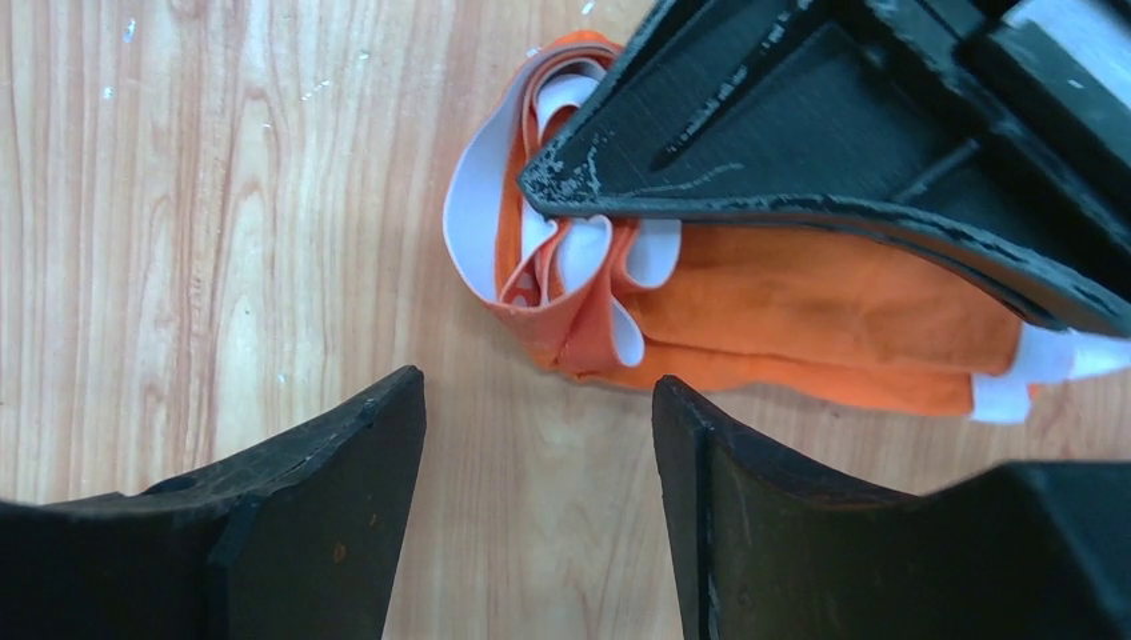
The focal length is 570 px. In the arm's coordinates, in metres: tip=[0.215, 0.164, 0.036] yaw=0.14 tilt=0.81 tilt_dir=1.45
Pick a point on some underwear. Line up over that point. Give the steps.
Underwear: at (826, 306)
Where the gripper would land: (519, 367)
Error right in the image ≈ 0.080 m
Error up in the image ≈ 0.019 m
Image right, in the arm's axes = (cos(yaw), sin(yaw)) = (cos(0.14), sin(0.14)) = (0.990, 0.140)
Image up, in the arm's axes = (-sin(yaw), cos(yaw)) = (-0.140, 0.990)
Move = error right * image right + error up * image up = 0.080 * (0.990, 0.140) + 0.019 * (-0.140, 0.990) = (0.077, 0.030) m
Target = tip + move = (0.215, 0.164) + (0.077, 0.030) = (0.292, 0.194) m
Length of the move = sqrt(0.077^2 + 0.030^2) = 0.083 m
Lined up to begin with (within 0.02 m)? 0.083 >= 0.02, so no
